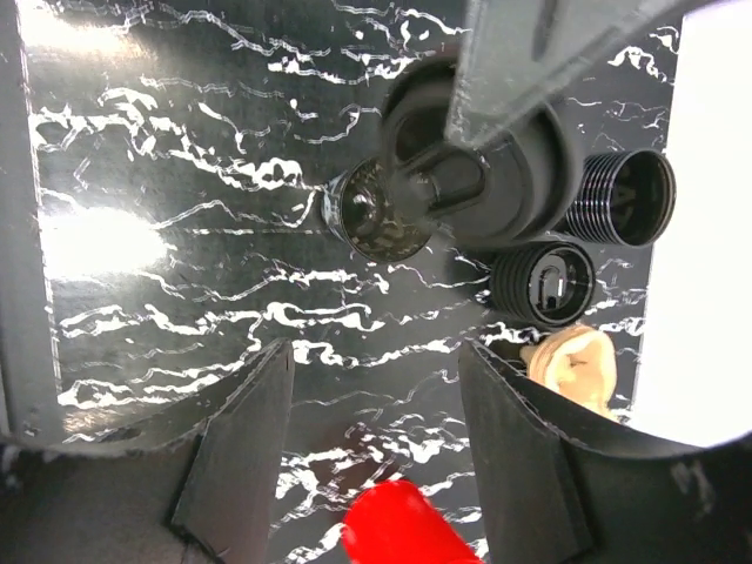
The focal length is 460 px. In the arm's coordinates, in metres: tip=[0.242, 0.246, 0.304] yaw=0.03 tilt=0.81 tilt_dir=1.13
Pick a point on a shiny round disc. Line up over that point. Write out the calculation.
Shiny round disc: pixel (370, 214)
Where the gripper would land: (235, 259)
Offset right in the picture ≈ 0.130 m
Offset up in the picture ≈ 0.038 m
Picture right, in the arm's axes = (cos(yaw), sin(yaw)) = (cos(0.03), sin(0.03)) = (1.000, 0.030)
Picture up, in the arm's axes = (-sin(yaw), cos(yaw)) = (-0.030, 1.000)
Move = offset right × picture right + offset up × picture up = 0.130 × (1.000, 0.030) + 0.038 × (-0.030, 1.000) = (0.129, 0.042) m
Goal = tip + move = (0.242, 0.246) + (0.129, 0.042) = (0.371, 0.288) m
Length of the move = √(0.129² + 0.042²) = 0.136 m
Lined up before moving (within 0.02 m)? 0.136 ≥ 0.02, so no
